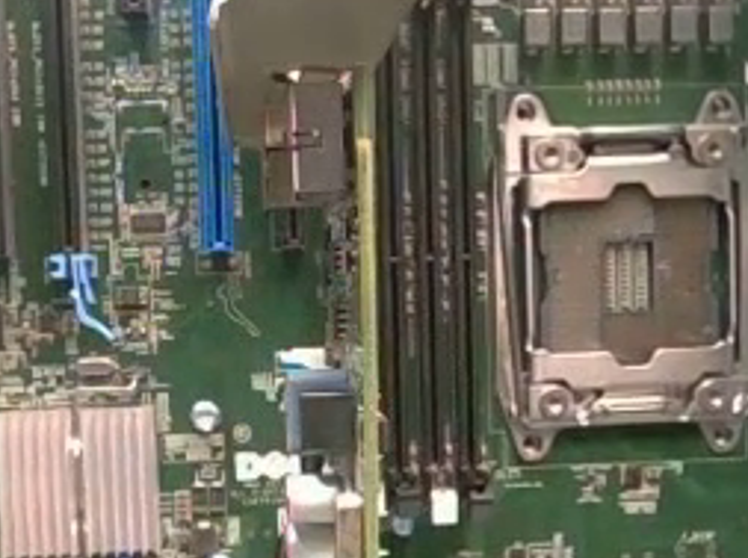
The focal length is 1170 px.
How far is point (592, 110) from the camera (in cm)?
32.7
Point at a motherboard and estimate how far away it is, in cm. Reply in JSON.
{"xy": [648, 290], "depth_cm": 33.0}
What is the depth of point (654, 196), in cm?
32.5
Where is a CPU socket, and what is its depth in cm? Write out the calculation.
Position in the image: (628, 222)
Endpoints: (623, 129), (628, 424)
Size in the image = √((628 - 623)² + (424 - 129)²) = 295 px
Real size ≈ 8.3 cm
Distance from the camera = focal length × real size / size in the image = 1170 × 8.3 / 295 = 32.9 cm
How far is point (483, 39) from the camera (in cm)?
32.4
